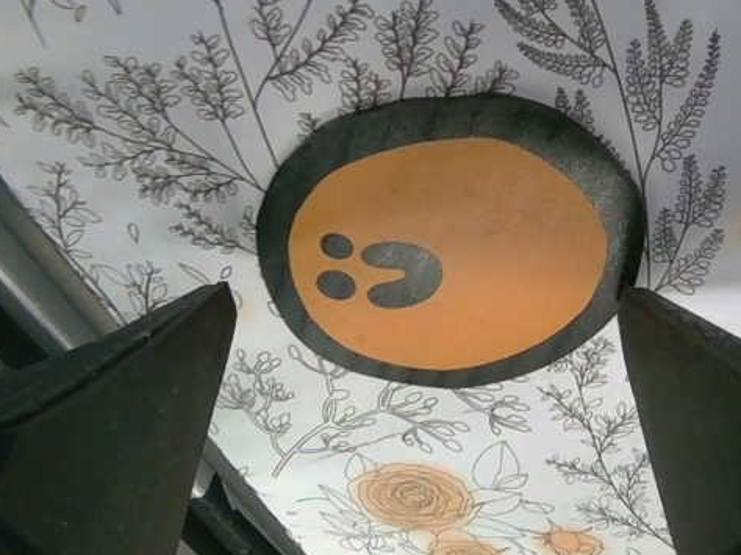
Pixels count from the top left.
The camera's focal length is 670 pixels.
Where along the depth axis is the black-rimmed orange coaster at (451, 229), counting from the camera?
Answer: 0.149 metres
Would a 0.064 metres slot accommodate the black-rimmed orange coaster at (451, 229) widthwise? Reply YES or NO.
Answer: NO
